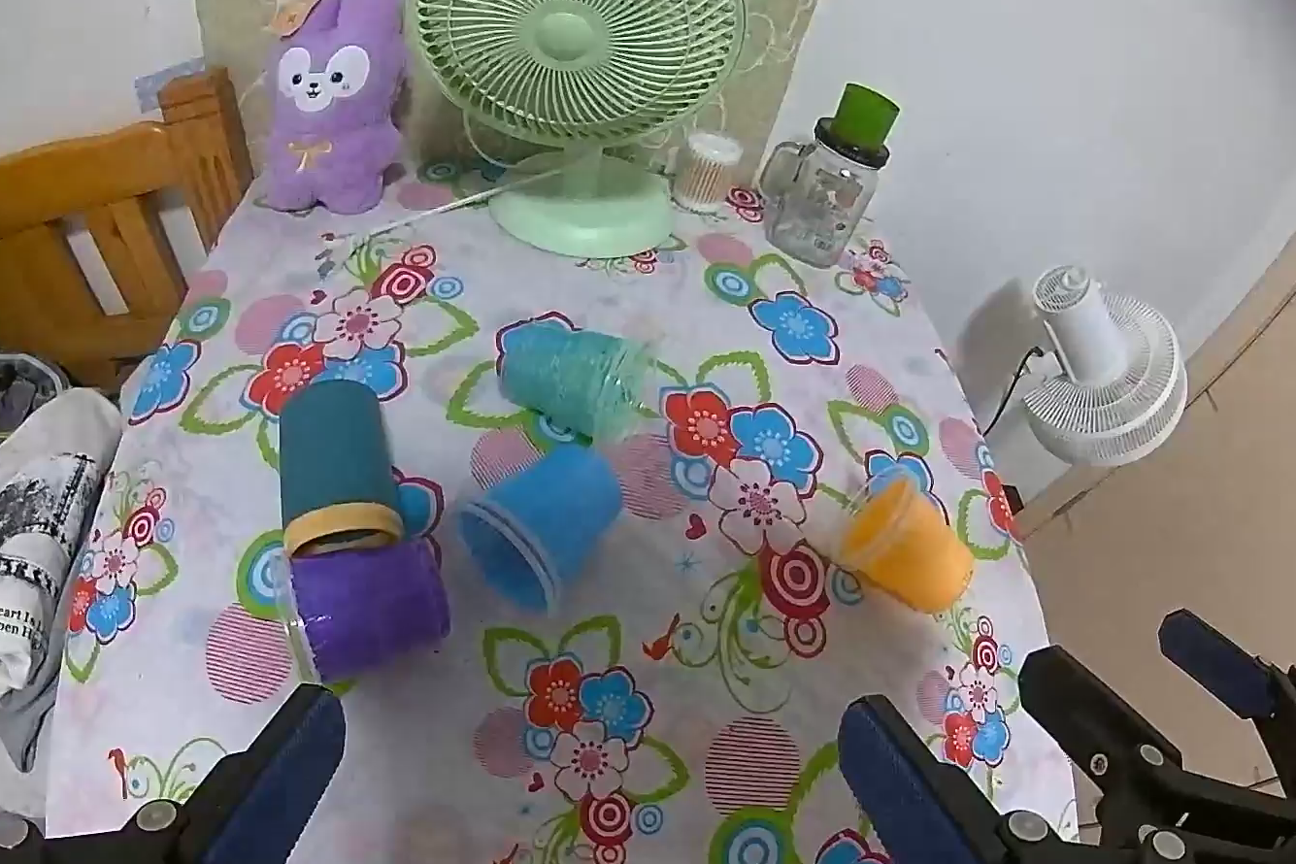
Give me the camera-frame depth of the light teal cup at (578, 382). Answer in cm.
approximately 34.3 cm
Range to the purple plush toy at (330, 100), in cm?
approximately 38.5 cm
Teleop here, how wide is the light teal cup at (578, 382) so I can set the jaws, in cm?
approximately 6.5 cm
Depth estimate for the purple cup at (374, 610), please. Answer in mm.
approximately 263 mm
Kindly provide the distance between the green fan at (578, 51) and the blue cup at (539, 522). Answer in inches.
approximately 11.3 in
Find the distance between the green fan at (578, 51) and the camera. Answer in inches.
approximately 11.1 in
